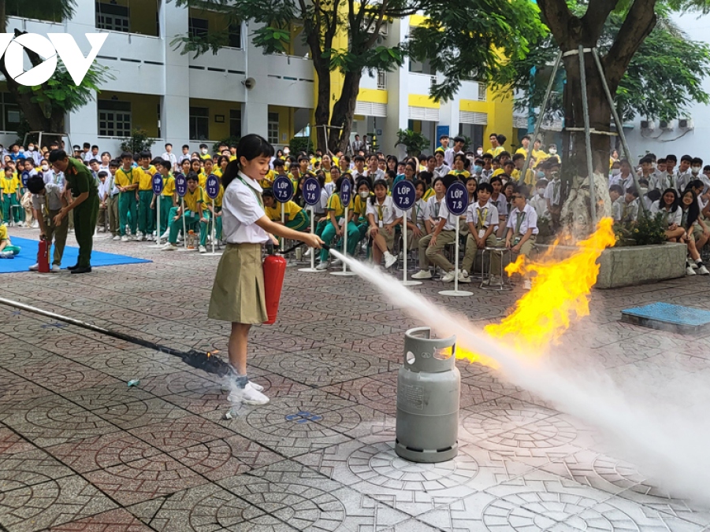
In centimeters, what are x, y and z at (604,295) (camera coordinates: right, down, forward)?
(381, 45, 1080)

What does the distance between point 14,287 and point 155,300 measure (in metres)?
2.58

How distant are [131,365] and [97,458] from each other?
7.50 feet

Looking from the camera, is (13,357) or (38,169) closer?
(13,357)

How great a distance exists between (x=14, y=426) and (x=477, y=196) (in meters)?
8.90

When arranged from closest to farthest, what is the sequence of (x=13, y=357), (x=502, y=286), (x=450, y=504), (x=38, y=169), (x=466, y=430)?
(x=450, y=504) → (x=466, y=430) → (x=13, y=357) → (x=502, y=286) → (x=38, y=169)

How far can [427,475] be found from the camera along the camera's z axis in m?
4.28

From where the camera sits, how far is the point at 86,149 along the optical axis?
27.2 metres

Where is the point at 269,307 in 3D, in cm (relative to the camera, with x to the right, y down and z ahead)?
(-67, 32, 570)

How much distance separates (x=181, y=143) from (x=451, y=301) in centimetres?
2542

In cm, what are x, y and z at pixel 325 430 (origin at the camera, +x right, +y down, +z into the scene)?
(-21, 114, 501)

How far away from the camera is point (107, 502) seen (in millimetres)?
3910

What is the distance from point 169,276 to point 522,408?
8317 millimetres

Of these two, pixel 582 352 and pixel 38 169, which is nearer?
pixel 582 352

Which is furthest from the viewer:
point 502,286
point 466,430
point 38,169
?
point 38,169

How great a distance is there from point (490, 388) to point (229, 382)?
7.15 feet

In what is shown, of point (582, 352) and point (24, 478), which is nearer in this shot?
point (24, 478)

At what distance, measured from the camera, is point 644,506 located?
3.86 metres

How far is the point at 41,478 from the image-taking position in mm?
4213

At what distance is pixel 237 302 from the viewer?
5452 millimetres

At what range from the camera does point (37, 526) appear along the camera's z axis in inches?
144

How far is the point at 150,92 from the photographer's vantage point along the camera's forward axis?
105ft

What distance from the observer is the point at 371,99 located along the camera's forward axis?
3885 cm
